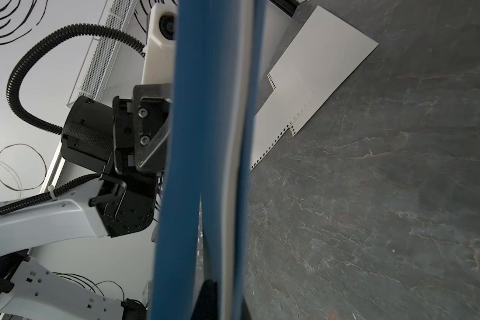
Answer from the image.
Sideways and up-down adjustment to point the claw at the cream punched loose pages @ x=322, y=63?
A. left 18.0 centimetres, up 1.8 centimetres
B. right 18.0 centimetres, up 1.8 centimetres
B.

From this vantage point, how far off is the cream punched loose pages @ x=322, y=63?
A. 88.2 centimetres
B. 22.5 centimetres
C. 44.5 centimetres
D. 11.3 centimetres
C.

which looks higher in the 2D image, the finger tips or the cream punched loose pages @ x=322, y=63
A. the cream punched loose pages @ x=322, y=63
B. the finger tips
A.

